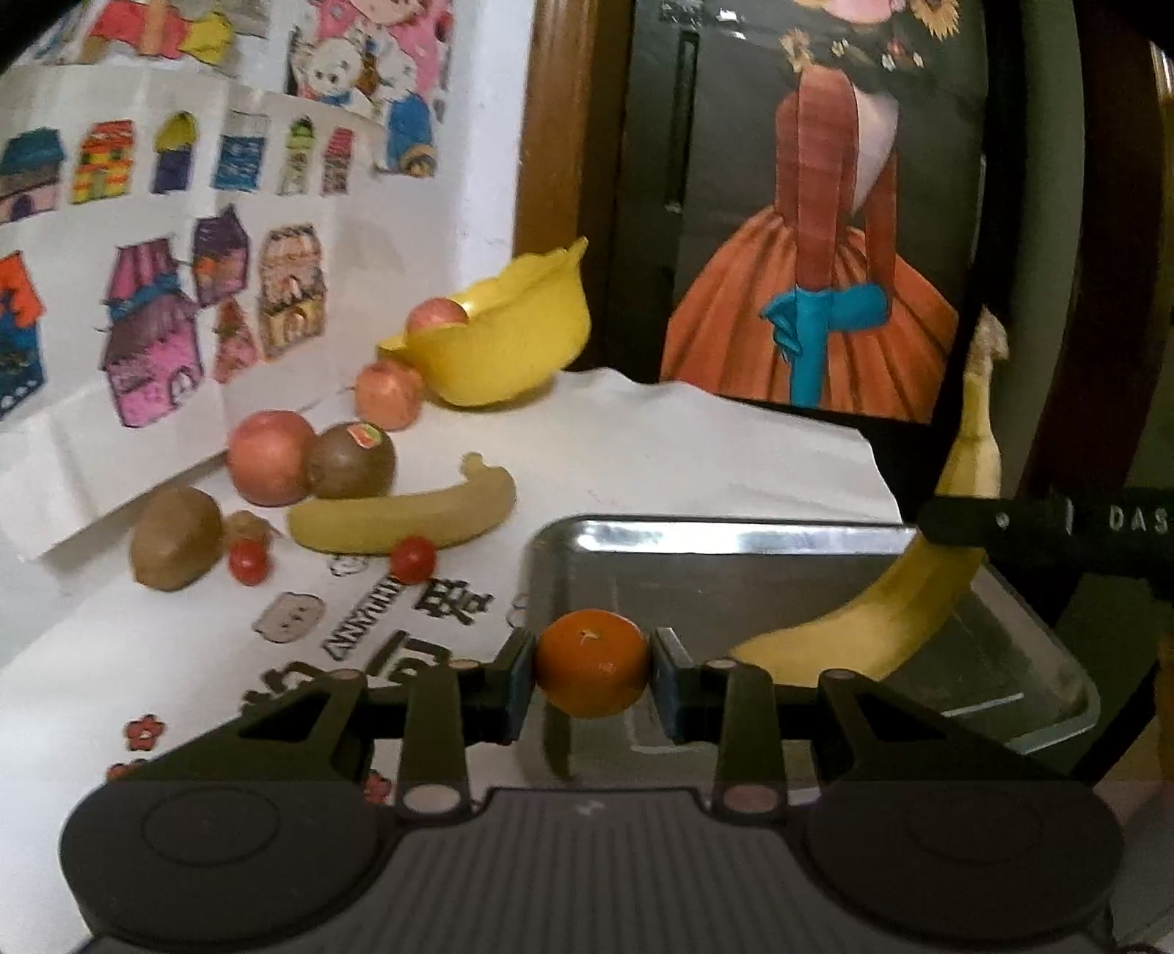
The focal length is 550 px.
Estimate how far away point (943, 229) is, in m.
0.76
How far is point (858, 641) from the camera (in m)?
0.19
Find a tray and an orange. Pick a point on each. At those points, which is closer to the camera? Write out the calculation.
Tray: pixel (719, 581), depth ≈ 30.2 cm
Orange: pixel (593, 660), depth ≈ 13.4 cm
Compare the depths: 13.4 < 30.2
Closer to the camera: orange
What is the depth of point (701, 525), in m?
0.33
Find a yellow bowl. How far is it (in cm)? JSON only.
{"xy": [527, 326], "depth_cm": 43.4}
